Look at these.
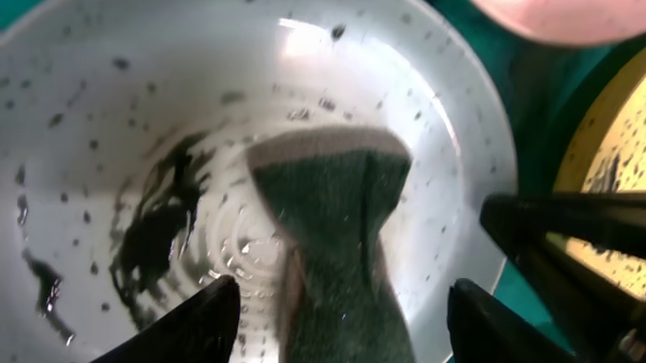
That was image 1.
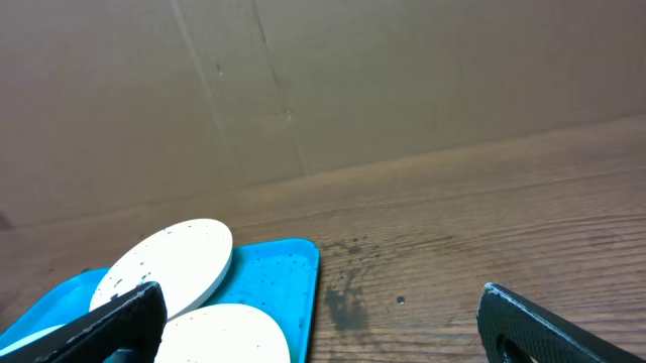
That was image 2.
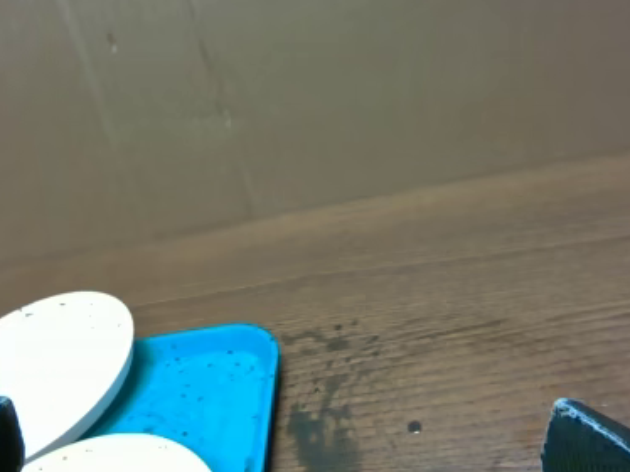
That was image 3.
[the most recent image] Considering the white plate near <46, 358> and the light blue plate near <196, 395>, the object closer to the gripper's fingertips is the light blue plate.
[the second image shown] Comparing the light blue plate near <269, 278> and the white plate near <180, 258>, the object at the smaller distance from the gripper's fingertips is the light blue plate.
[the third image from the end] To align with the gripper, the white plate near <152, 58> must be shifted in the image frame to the right.
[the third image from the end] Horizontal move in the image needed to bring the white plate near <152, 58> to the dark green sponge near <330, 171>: right.
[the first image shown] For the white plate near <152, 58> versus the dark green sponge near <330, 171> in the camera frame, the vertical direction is up.
